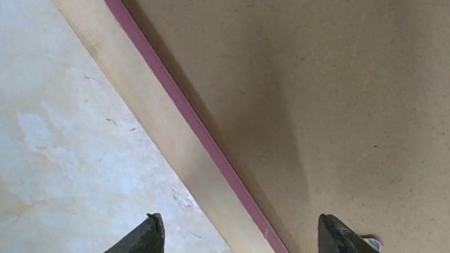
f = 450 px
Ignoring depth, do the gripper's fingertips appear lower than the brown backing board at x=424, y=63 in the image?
Yes.
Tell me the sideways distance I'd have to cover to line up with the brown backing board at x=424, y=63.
It comes to 0.056 m to the right.
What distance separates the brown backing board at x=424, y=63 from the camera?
Maybe 0.139 m.
